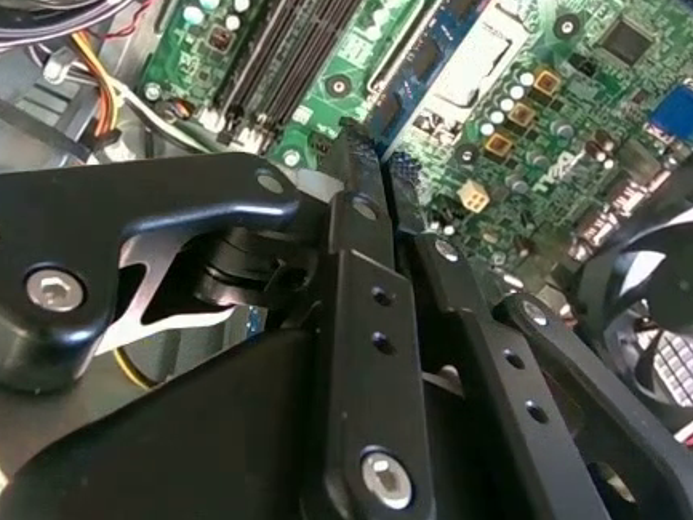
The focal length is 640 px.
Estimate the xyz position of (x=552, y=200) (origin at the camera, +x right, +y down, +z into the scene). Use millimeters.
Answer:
(109, -32, 339)

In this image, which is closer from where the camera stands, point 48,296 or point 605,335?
point 48,296

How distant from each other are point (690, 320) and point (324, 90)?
0.178m

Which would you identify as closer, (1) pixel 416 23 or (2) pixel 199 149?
(1) pixel 416 23

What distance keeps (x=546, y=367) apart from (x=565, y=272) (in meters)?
0.217

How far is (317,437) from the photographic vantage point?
0.221 ft

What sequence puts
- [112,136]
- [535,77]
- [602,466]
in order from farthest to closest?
[535,77], [112,136], [602,466]

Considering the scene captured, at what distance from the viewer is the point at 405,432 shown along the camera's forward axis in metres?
0.072

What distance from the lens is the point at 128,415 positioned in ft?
0.215

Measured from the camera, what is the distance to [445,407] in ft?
0.294

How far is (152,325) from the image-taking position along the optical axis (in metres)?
0.101

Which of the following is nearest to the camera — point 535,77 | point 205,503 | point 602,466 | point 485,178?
point 205,503

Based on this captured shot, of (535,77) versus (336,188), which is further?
(535,77)

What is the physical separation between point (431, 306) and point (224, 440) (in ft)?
0.165

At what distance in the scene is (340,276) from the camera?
9.3 cm

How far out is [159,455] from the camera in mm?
63

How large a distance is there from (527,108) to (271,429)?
0.257m

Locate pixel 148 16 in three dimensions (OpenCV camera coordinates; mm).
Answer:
(-88, -108, 270)

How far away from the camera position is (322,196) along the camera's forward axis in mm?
129

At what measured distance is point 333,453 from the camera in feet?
0.211

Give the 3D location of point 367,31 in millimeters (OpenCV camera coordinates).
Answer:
(9, -100, 271)

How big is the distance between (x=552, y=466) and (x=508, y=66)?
244 mm
